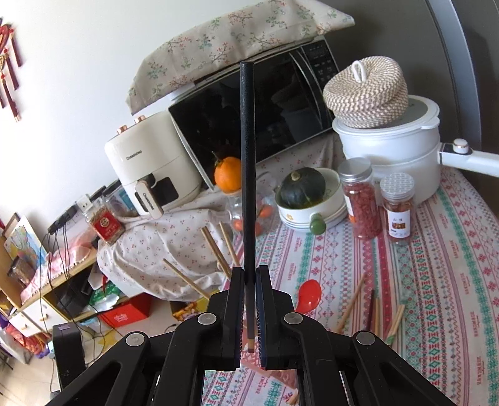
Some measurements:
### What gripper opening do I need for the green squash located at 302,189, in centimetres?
around 9.8cm

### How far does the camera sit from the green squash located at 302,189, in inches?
around 17.7in

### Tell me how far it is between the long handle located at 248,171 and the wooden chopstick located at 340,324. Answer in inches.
around 11.6in

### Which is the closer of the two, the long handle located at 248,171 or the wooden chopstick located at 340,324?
the long handle

